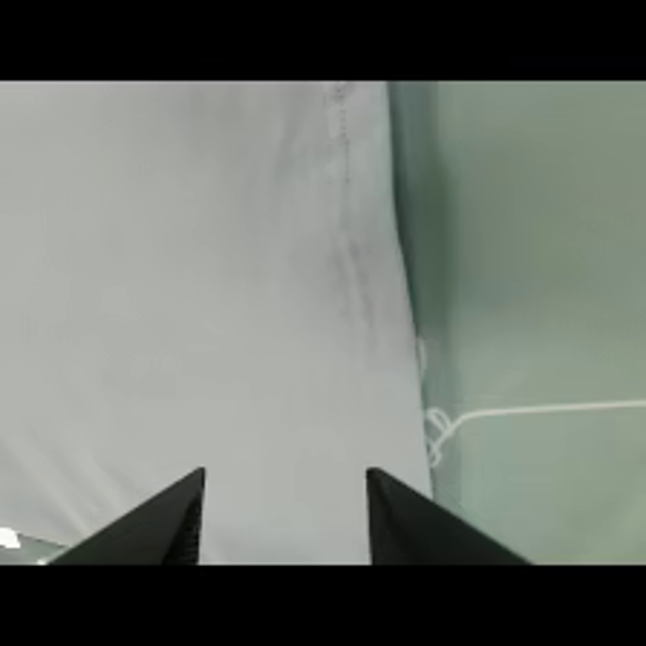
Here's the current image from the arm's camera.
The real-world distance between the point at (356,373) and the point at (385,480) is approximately 5.8 centimetres.
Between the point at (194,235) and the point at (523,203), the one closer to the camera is the point at (523,203).
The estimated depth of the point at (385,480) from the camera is 18.4 centimetres.
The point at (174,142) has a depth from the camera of 24.5 centimetres.
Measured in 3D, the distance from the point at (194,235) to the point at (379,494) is 12.9 centimetres.
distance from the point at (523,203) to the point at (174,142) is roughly 12.9 centimetres
